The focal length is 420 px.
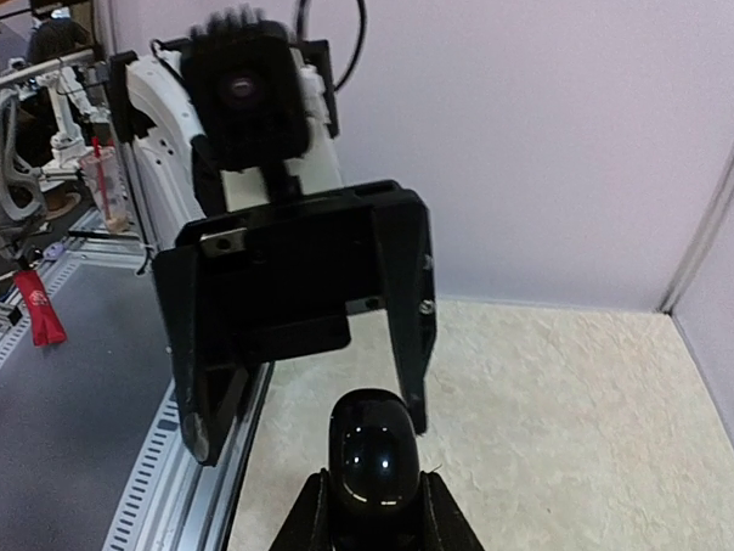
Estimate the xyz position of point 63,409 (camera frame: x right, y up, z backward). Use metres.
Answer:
(-0.427, -0.187, -0.455)

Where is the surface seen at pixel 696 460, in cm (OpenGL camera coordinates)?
(47.0, -26.3, -41.9)

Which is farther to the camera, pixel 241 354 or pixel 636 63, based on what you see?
pixel 636 63

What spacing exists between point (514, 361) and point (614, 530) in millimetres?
283

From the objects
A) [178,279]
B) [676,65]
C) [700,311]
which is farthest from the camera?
[700,311]

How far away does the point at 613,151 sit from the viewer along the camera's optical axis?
536mm

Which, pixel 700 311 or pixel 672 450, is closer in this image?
pixel 672 450

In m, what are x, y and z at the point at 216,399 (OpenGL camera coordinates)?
(-0.054, -0.044, -0.137)

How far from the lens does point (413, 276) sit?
5.19 inches

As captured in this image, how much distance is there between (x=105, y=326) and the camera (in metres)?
0.584

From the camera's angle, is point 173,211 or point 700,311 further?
point 700,311

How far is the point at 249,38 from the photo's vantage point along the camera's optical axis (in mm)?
103

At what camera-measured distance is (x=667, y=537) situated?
0.343 meters

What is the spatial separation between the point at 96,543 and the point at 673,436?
762 millimetres

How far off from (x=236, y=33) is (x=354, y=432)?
0.111 m

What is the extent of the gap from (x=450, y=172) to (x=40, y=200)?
1.992 meters

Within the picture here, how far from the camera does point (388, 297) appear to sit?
12.8 centimetres

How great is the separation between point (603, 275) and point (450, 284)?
29.2cm

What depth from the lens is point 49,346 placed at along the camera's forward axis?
53.9 cm

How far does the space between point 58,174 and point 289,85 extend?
1.285m

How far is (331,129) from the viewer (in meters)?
0.223

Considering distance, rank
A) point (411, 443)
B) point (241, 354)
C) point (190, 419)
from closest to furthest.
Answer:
point (411, 443) → point (190, 419) → point (241, 354)

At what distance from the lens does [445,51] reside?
48.2cm
